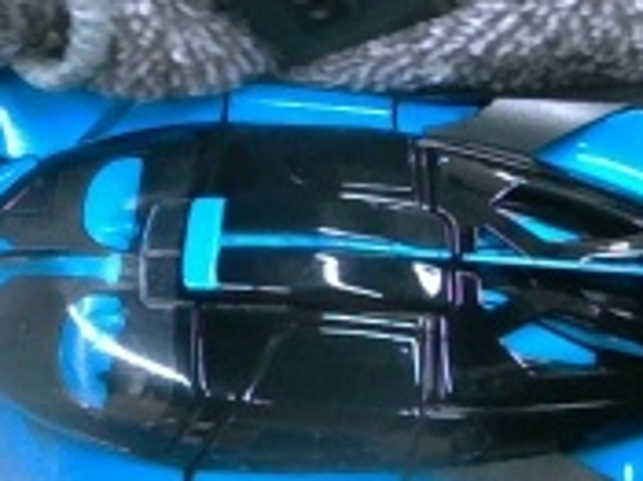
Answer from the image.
For the spot at (23,471) versus the spot at (508,20), closer to the camera is the spot at (23,471).
In camera coordinates, the blue toy car at (358,339) has a depth of 0.09 metres.
A straight line from the blue toy car at (358,339) to the spot at (523,460) would be 0.02 metres long.
The estimated depth of the spot at (446,12) from the camera is 0.11 metres.
The estimated depth of the spot at (611,42) from the camera is 0.11 metres.
The straight-line distance between the spot at (23,471) and the spot at (519,262) is 0.06 metres.
Straight-line distance, the spot at (417,1) to the spot at (611,42): 0.03 metres.
